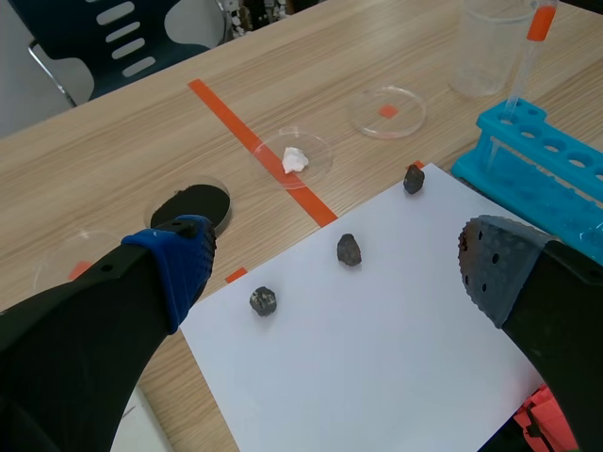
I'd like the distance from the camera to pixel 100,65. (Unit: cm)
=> Around 104.4cm.
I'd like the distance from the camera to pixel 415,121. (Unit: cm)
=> Around 43.1cm.
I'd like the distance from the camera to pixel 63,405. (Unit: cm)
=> Around 6.5cm.
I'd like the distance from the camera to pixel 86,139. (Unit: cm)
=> Around 46.9cm.
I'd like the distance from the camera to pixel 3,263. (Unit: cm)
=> Around 36.3cm.
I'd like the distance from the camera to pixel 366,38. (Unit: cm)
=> Around 55.4cm.
